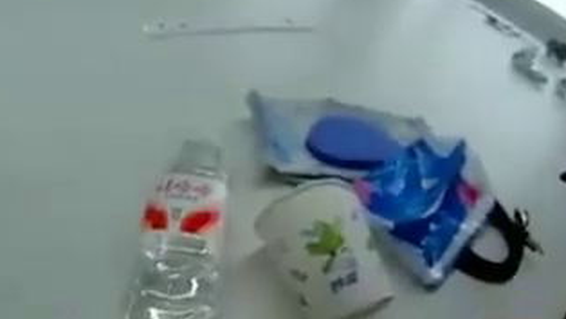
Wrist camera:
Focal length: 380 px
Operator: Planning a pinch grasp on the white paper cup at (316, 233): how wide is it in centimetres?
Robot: 6.3
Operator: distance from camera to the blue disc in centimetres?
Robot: 37.4
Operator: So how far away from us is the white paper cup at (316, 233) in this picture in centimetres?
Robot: 22.0
